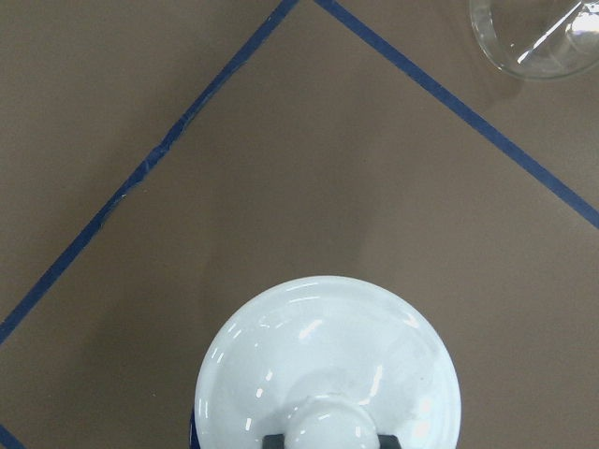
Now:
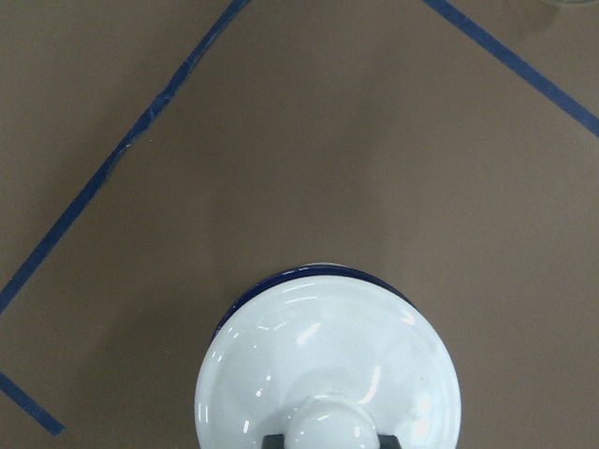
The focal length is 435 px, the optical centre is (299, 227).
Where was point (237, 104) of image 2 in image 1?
[228, 159]
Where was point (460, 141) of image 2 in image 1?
[434, 199]
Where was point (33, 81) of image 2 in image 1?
[33, 133]
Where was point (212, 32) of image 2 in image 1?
[207, 92]
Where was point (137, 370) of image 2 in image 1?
[123, 415]
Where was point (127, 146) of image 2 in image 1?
[122, 196]
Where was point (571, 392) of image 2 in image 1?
[539, 437]
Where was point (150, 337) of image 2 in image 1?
[137, 381]
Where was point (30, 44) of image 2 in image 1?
[32, 97]
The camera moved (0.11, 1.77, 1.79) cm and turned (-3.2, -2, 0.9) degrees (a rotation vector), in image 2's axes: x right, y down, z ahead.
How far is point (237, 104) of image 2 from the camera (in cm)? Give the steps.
Match in image 1: (228, 159)
Lens distortion: small
Corrected for the turn = (228, 159) rotated by (3.2, 2, -0.9) degrees = (242, 135)
Disparity in y = 135 - 104 = 31 px
Pixels from centre = 135 - 227 = -92 px
Depth = (focal length * move down - pixels from centre * move ahead) / disparity = (435 * 1.77 - (-92) * 1.79) / 31 = (769.95 - (-164.68)) / 31 = 934.63 / 31 = 30.1 cm
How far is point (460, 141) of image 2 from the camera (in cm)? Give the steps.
Match in image 1: (434, 199)
Lens distortion: small
Corrected for the turn = (434, 199) rotated by (3.2, 2, -0.9) degrees = (451, 172)
Disparity in y = 172 - 141 = 31 px
Pixels from centre = 172 - 227 = -55 px
Depth = (focal length * move down - pixels from centre * move ahead) / disparity = (435 * 1.77 - (-55) * 1.79) / 31 = (769.95 - (-98.45)) / 31 = 868.4 / 31 = 28.0 cm
